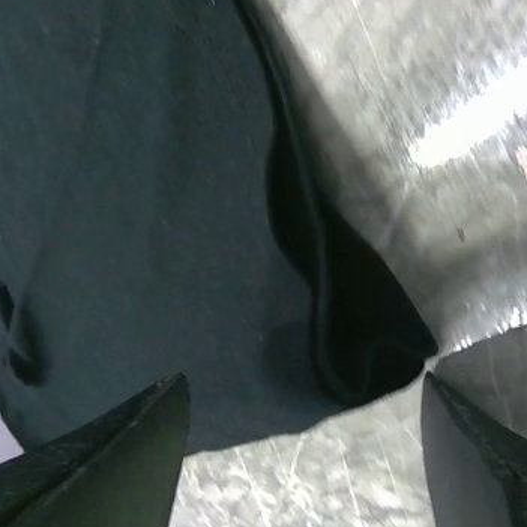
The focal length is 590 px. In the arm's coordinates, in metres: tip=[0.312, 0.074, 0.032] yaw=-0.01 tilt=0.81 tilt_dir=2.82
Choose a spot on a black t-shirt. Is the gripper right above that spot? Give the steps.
Black t-shirt: at (102, 185)
Spot straight below the gripper: (364, 348)
Gap right in the picture ~ -0.133 m
Gap up in the picture ~ 0.007 m
Picture right, in the arm's axes = (cos(yaw), sin(yaw)) = (cos(-0.01), sin(-0.01)) = (1.000, -0.010)
Picture up, in the arm's axes = (-sin(yaw), cos(yaw)) = (0.010, 1.000)
Move = gap right * picture right + gap up * picture up = -0.133 * (1.000, -0.010) + 0.007 * (0.010, 1.000) = (-0.133, 0.008) m
New position = tip + move = (0.312, 0.074) + (-0.133, 0.008) = (0.179, 0.082) m
Length of the move = sqrt((-0.133)**2 + 0.008**2) = 0.133 m
Lined up (within 0.02 m)? 0.133 >= 0.02, so no
